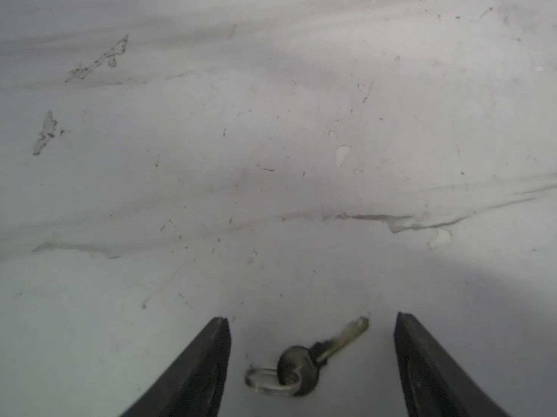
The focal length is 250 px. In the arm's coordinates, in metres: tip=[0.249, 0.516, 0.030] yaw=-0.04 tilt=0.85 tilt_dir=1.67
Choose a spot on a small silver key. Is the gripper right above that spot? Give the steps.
Small silver key: at (301, 362)
Where the gripper would land: (311, 325)
Offset right in the image ≈ -0.005 m
Offset up in the image ≈ -0.012 m
Image right, in the arm's axes = (cos(yaw), sin(yaw)) = (cos(-0.04), sin(-0.04)) = (0.999, -0.040)
Image up, in the arm's axes = (-sin(yaw), cos(yaw)) = (0.040, 0.999)
Move = offset right · image right + offset up · image up = -0.005 · (0.999, -0.040) + (-0.012) · (0.040, 0.999) = (-0.005, -0.012) m
Goal = tip + move = (0.249, 0.516) + (-0.005, -0.012) = (0.244, 0.504) m
Distance to move = √((-0.005)² + (-0.012)²) = 0.013 m
Lined up (within 0.02 m)? 0.013 < 0.02, so yes
